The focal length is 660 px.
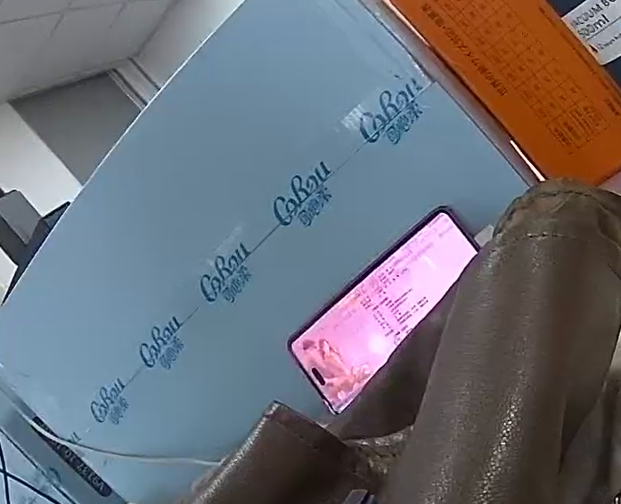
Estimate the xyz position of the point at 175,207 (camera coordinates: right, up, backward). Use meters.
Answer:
(-0.104, 0.035, -0.508)

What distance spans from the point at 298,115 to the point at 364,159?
0.189 ft

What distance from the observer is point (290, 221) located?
489 millimetres

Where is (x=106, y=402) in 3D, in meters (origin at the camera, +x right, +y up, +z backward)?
(-0.187, -0.128, -0.571)

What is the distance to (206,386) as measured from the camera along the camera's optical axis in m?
0.539

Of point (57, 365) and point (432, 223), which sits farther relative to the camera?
point (57, 365)

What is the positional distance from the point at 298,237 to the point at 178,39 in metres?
4.302

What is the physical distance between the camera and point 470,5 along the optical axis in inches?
18.04

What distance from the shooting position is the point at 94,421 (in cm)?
58.1

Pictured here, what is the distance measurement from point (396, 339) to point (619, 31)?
25.7 cm

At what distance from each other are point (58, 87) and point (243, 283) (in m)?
3.999

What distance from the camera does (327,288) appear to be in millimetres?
494

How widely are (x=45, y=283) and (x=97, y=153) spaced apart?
3574mm

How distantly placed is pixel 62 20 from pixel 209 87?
3.429 metres

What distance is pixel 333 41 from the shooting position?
1.480 feet

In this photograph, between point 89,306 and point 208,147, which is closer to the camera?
point 208,147

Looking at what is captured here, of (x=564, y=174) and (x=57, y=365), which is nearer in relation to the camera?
(x=564, y=174)

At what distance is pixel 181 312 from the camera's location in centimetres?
52.9

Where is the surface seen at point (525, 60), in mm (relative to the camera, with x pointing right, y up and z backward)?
(151, 144, -458)

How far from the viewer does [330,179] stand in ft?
1.557

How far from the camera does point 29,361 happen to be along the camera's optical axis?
0.583m
